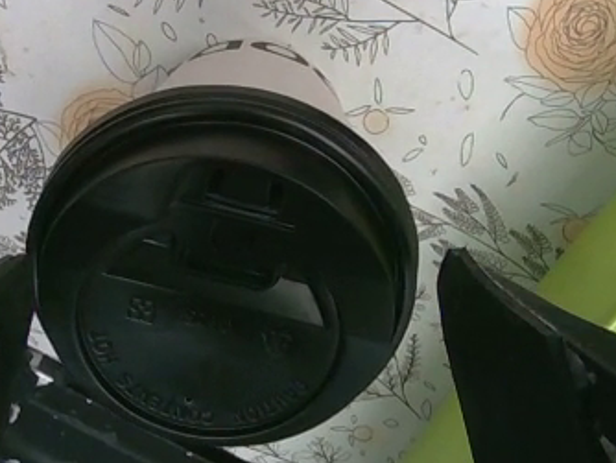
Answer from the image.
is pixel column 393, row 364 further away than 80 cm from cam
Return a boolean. false
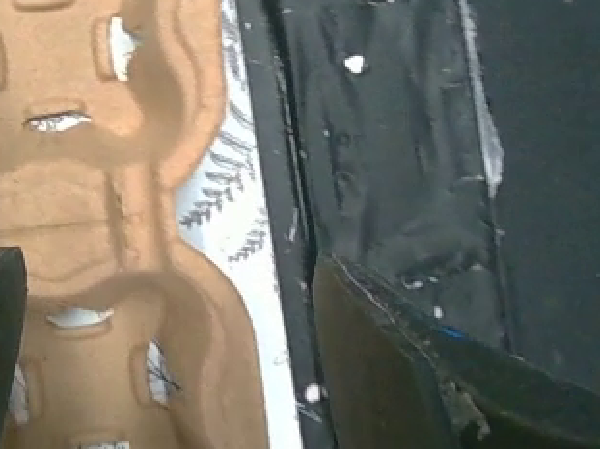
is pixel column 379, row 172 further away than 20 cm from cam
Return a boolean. true
